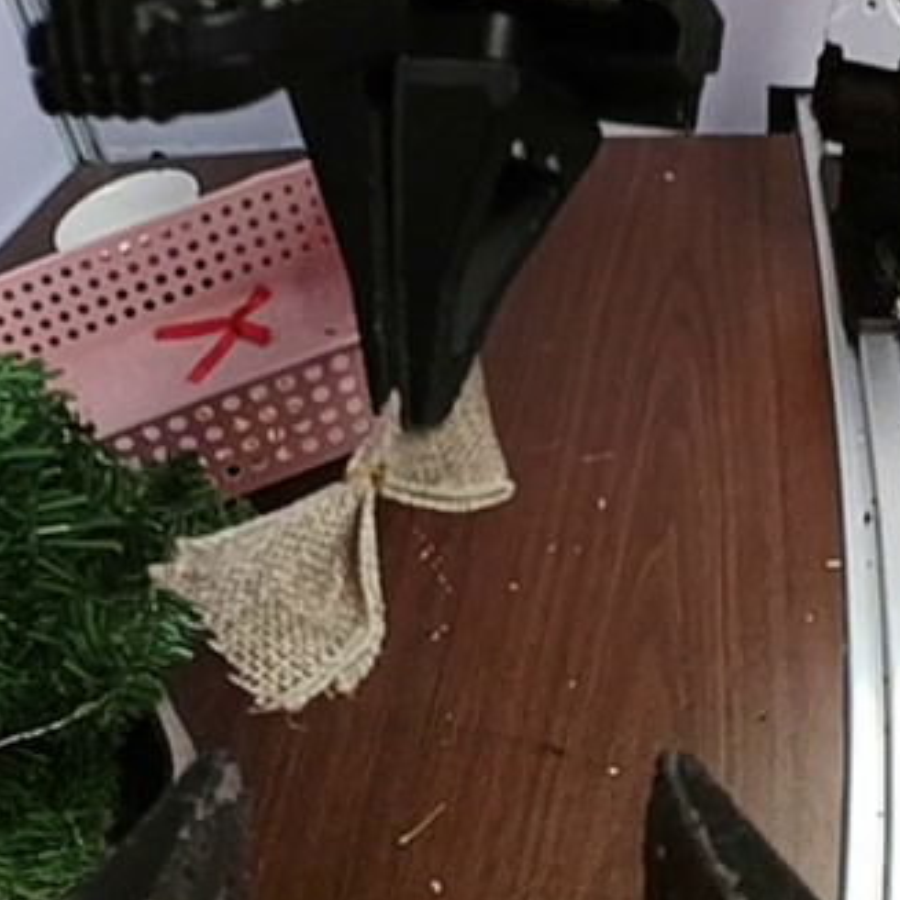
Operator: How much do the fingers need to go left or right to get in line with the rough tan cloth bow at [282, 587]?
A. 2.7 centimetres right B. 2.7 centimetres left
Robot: B
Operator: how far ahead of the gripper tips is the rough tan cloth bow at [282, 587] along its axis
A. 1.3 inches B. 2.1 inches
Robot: B
